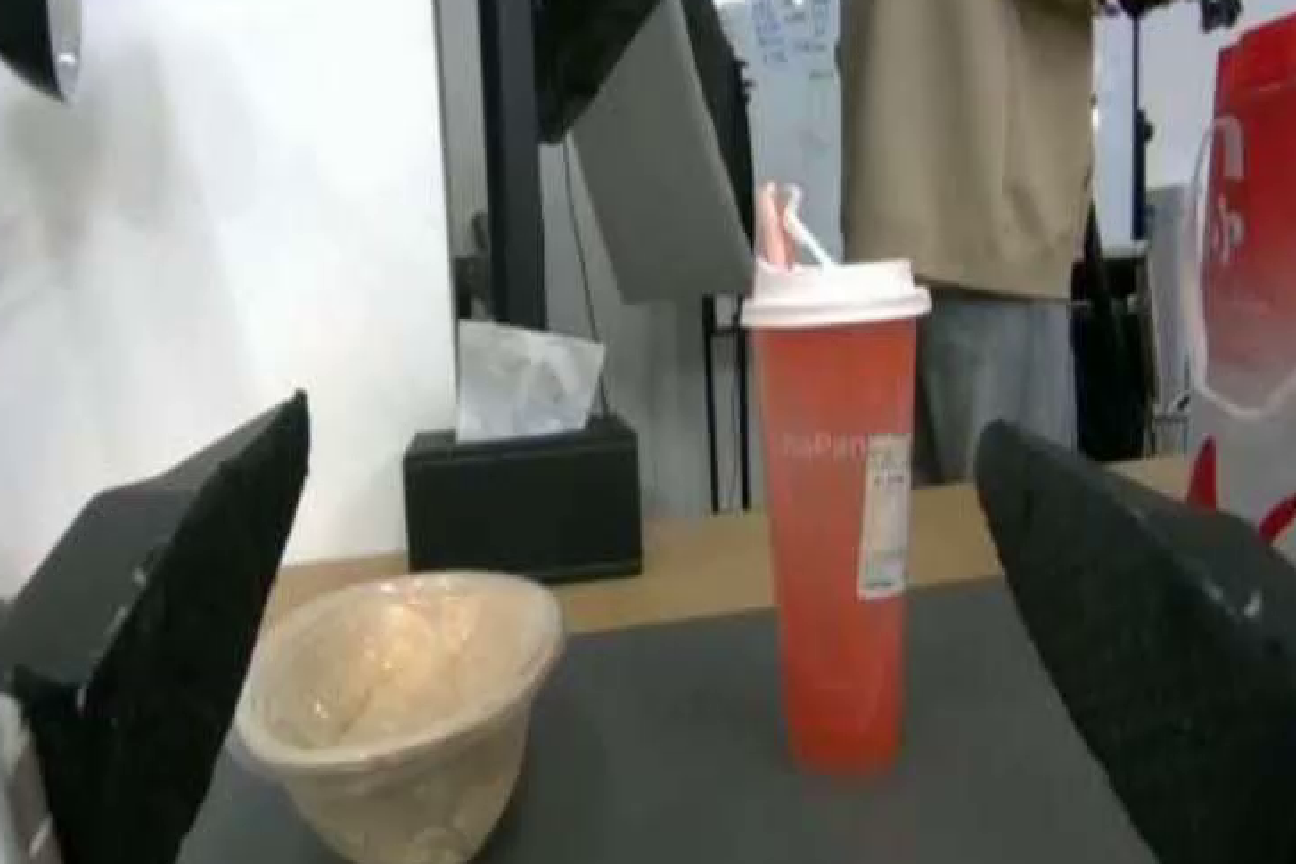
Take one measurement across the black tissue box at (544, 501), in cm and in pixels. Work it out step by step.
Real span ≈ 19.1 cm
Edges: (407, 511), (639, 495)
Span in pixels = √((639 − 407)² + (511 − 495)²) = 233 px
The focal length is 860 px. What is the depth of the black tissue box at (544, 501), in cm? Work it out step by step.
Distance = focal length × real span ÷ span in pixels = 860 × 19.1 ÷ 233 = 70.5 cm
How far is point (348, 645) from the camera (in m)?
0.474
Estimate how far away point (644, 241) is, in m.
1.992
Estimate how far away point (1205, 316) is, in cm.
53.8
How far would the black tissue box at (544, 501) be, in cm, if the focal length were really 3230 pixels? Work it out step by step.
Distance = focal length × real span ÷ span in pixels = 3230 × 19.1 ÷ 233 = 264.8 cm
